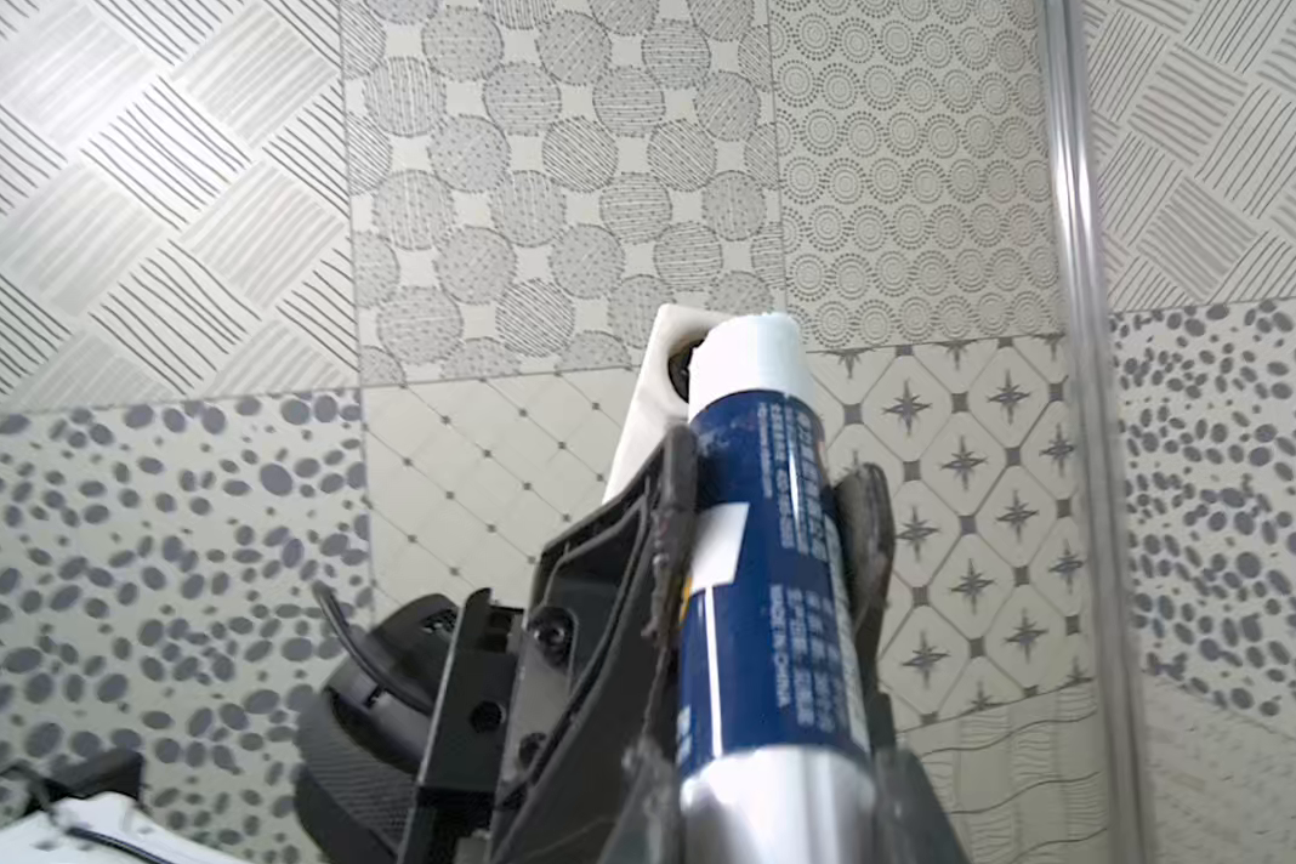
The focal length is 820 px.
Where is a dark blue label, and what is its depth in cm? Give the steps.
Pixel: (765, 630)
Edges: (689, 586), (839, 570)
Span in pixels = sqrt((839 - 689)^2 + (586 - 570)^2) = 151 px
Actual span: about 2.1 cm
Distance from the camera = focal length * actual span / span in pixels = 820 * 2.1 / 151 = 11.4 cm
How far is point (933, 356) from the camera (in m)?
0.794
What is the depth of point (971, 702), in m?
0.792
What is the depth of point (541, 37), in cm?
67.1
